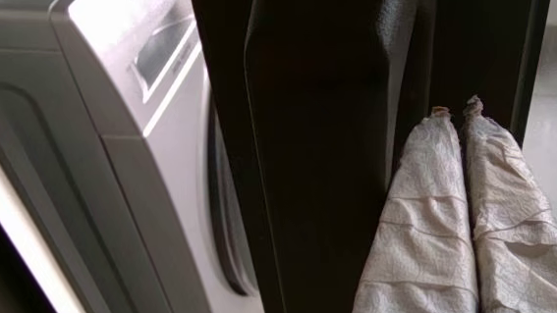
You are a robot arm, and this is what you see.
For the surface at x=132, y=214 and the surface at x=6, y=158, whose distance to the camera is larger? The surface at x=132, y=214
As seen in the photo, which lies farther from the camera: the surface at x=148, y=8 or the surface at x=229, y=248? The surface at x=229, y=248
So how far away from us is the washing machine at pixel x=154, y=130 in this picture? Spell it out. Twenty-six inches
Tell me how far it is between the surface at x=141, y=259 and the washing machine at pixel x=154, y=130. Spell it out. Seven inches
